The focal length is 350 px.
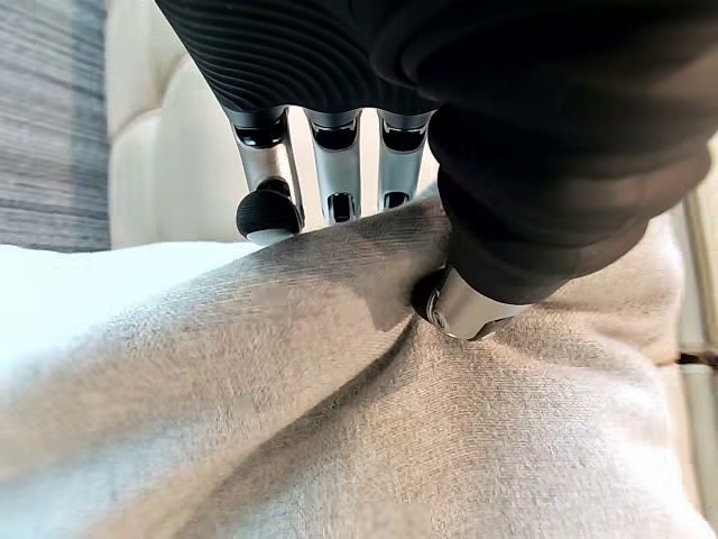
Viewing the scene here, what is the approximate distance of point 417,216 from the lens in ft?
0.30

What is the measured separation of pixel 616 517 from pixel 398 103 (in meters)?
0.12

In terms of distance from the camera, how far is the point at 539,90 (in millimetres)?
45

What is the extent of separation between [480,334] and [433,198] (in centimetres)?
3.9

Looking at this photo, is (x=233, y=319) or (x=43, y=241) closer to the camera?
(x=233, y=319)

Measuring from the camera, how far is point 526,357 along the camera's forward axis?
10.2 centimetres

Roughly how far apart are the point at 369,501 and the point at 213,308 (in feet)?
0.20

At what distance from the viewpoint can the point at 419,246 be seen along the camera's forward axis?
0.296ft

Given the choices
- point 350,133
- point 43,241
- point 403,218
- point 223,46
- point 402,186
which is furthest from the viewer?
point 43,241

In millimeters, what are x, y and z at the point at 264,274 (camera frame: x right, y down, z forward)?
(-24, -3, 83)

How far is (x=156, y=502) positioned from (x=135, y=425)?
0.88 inches

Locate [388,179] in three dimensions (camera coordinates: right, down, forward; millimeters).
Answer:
(10, -46, 147)

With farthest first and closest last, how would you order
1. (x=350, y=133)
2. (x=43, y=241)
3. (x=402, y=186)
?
(x=43, y=241)
(x=402, y=186)
(x=350, y=133)

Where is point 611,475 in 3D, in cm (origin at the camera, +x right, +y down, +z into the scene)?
(6.3, 4.8, 8.8)

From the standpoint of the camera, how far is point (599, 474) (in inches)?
3.49

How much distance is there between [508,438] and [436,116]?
82 millimetres

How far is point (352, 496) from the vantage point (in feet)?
0.29

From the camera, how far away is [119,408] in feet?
0.31

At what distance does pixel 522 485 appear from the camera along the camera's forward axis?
9.0 cm

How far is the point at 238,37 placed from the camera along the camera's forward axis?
70mm

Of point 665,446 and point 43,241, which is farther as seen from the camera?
point 43,241

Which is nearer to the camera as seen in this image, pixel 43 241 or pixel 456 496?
pixel 456 496

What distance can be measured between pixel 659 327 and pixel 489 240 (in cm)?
9.0
